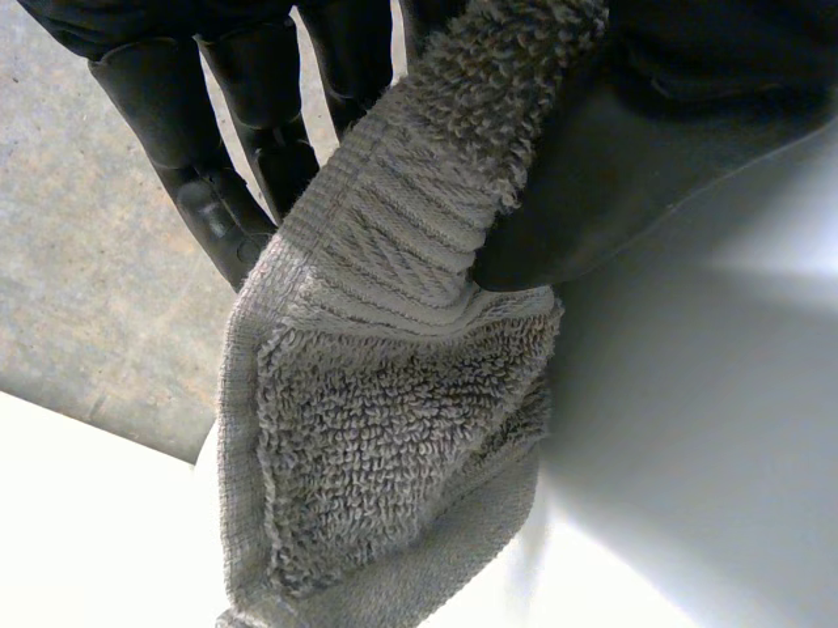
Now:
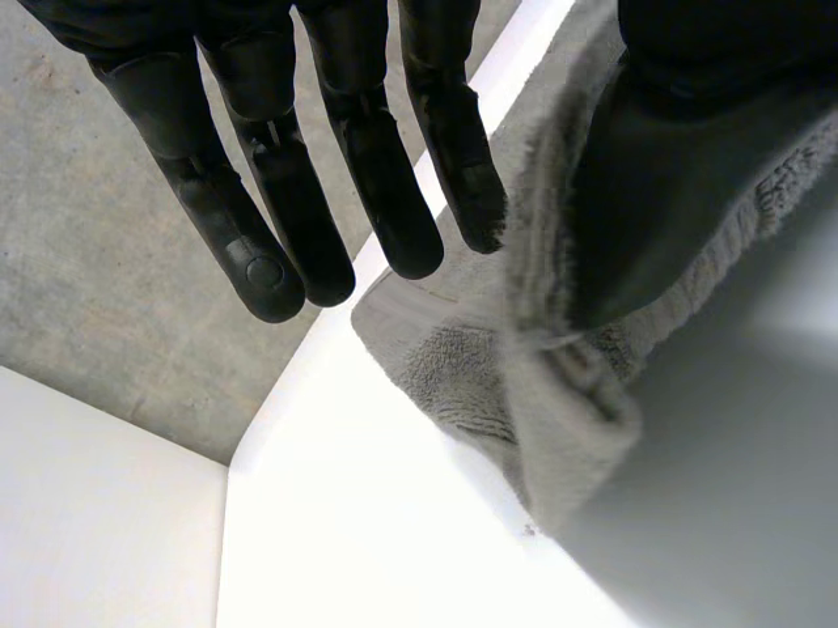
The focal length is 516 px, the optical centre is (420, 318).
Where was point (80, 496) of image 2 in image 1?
[34, 501]
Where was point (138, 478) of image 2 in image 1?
[97, 480]
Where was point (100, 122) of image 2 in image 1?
[42, 112]
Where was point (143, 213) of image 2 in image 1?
[93, 208]
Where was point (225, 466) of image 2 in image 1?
[191, 464]
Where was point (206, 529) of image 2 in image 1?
[170, 528]
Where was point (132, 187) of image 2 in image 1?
[81, 181]
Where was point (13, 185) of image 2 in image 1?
out of view
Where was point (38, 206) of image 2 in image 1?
out of view
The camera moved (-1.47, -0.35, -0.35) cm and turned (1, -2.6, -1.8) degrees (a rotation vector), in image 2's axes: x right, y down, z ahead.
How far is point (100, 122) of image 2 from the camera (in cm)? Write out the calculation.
Match in image 1: (42, 112)
Lens distortion: small
With the camera's turn undone = (42, 112) rotated by (-1, 2.6, 1.8) degrees = (85, 118)
Disparity in x = 85 - 100 = -15 px
Pixels from centre = 85 - 420 = -335 px
Depth = (focal length * move right - pixels from centre * move ahead) / disparity = (516 * (-1.47) - (-335) * (-0.35)) / (-15) = (-758.52 - 117.25) / (-15) = -875.77 / (-15) = 58.4 cm
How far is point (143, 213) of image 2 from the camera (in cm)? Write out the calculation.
Match in image 1: (93, 208)
Lens distortion: small
With the camera's turn undone = (93, 208) rotated by (-1, 2.6, 1.8) degrees = (129, 211)
Disparity in x = 129 - 143 = -14 px
Pixels from centre = 129 - 420 = -291 px
Depth = (focal length * move right - pixels from centre * move ahead) / disparity = (516 * (-1.47) - (-291) * (-0.35)) / (-14) = (-758.52 - 101.85) / (-14) = -860.37 / (-14) = 61.5 cm
